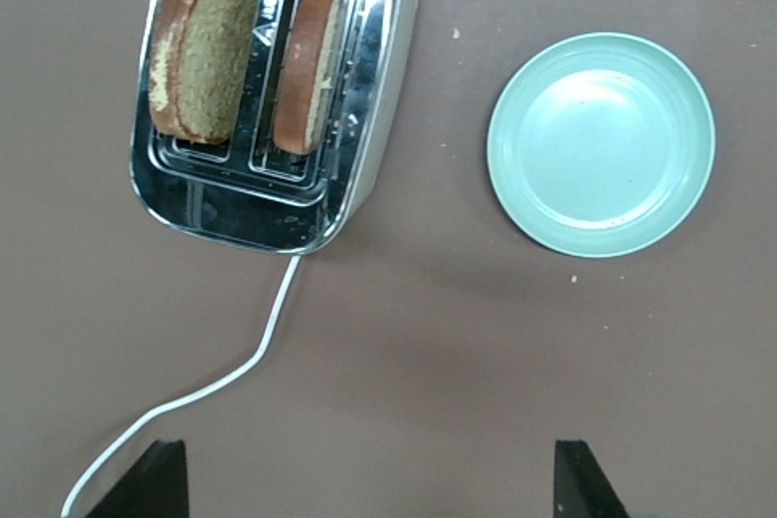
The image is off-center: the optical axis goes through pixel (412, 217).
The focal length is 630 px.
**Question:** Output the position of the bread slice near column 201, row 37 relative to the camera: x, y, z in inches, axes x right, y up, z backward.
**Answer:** (-4.9, 4.2, -14.5)

